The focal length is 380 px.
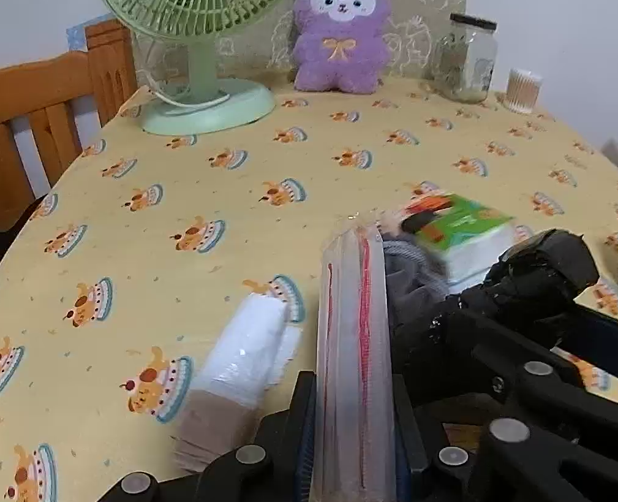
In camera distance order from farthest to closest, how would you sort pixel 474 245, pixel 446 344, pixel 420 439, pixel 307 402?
pixel 474 245
pixel 446 344
pixel 307 402
pixel 420 439

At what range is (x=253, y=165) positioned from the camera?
1.086ft

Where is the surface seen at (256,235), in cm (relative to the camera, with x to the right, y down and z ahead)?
(-3.5, -1.1, 25.4)

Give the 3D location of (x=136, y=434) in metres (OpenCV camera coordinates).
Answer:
(-0.082, 0.082, 0.146)

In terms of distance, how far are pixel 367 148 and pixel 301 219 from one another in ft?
0.45

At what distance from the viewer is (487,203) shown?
29.2cm

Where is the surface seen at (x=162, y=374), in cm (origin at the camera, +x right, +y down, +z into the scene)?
(-7.4, 6.0, 17.2)

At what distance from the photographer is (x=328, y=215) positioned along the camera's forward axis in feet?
0.89

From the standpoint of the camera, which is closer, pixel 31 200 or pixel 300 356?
pixel 300 356

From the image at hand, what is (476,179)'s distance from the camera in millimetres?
323

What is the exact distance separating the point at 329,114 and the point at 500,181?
8.50 inches

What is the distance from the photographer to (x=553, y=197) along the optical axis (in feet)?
1.01

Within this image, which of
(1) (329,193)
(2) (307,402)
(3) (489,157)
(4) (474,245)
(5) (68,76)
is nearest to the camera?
(2) (307,402)

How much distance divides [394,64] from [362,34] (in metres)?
0.14

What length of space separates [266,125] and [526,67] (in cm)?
53.2

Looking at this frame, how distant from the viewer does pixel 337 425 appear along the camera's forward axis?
0.290 feet

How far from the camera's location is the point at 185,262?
234mm

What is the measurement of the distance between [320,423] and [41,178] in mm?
807

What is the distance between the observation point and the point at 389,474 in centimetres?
7.5

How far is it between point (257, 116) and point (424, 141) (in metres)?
0.19

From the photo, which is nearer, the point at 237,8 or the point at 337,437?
the point at 337,437

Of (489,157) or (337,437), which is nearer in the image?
(337,437)

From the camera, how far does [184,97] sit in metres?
0.42
